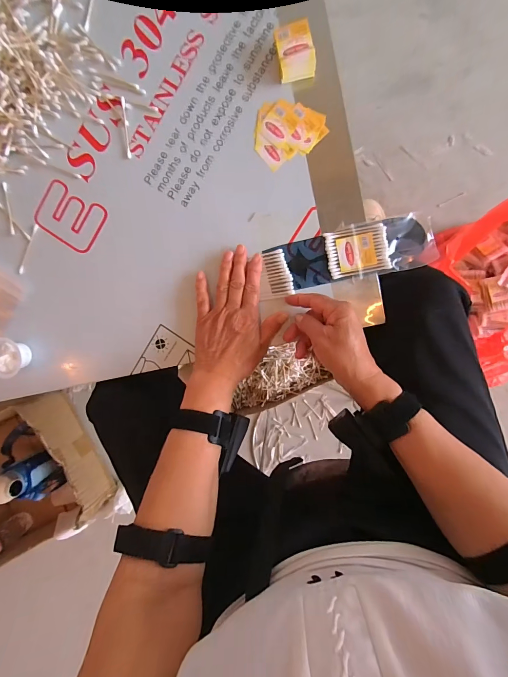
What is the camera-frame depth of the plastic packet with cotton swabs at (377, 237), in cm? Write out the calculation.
Opposite edges: (326, 254), (434, 237)
True size across the view ≈ 13.4 cm
Apparent size = √((434 − 326)² + (254 − 237)²) = 109 px
Focal length ≈ 310 px
Depth = focal length × true size ÷ apparent size = 310 × 13.4 ÷ 109 = 38.1 cm
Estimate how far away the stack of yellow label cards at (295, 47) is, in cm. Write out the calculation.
Opposite edges: (293, 21), (302, 81)
True size across the view ≈ 7.1 cm
Apparent size = √((302 − 293)² + (81 − 21)²) = 61 px
Depth = focal length × true size ÷ apparent size = 310 × 7.1 ÷ 61 = 36.1 cm
